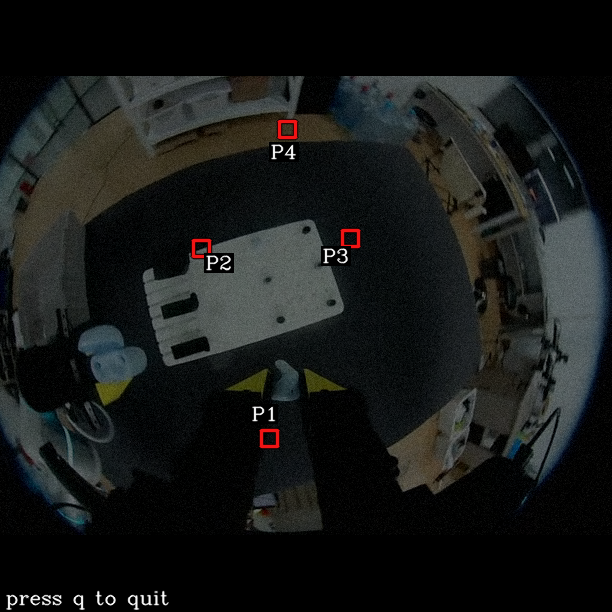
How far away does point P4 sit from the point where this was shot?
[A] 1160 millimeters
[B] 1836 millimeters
[A] 1160 millimeters
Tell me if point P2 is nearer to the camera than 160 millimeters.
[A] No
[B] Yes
[A] No
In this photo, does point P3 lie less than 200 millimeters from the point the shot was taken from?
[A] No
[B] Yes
[A] No
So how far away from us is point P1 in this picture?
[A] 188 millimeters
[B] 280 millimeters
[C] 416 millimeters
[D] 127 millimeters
[B] 280 millimeters
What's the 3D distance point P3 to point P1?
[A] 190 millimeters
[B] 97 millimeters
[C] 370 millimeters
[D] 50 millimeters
[C] 370 millimeters
